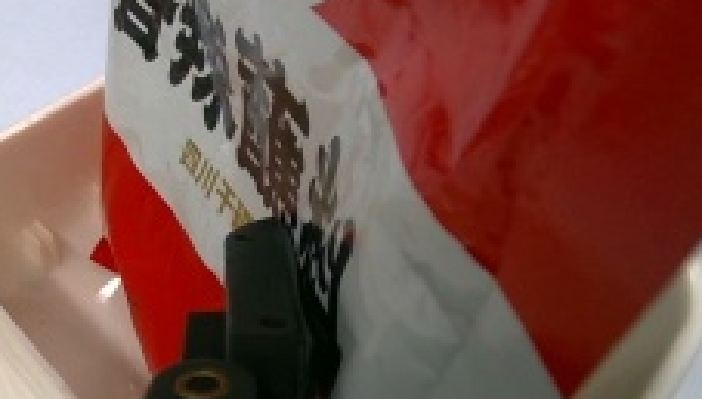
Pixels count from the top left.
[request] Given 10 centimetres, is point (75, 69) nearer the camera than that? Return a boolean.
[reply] False
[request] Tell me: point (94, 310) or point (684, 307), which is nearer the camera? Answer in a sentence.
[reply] Point (684, 307) is closest.
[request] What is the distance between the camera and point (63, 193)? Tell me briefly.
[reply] 18.4 centimetres from the camera.
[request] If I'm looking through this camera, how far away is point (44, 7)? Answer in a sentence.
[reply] Point (44, 7) sits about 26.2 centimetres away.
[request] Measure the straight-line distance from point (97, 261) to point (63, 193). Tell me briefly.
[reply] Somewhere around 2.4 centimetres.
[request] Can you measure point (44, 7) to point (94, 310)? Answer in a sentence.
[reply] They're about 14.3 centimetres apart.
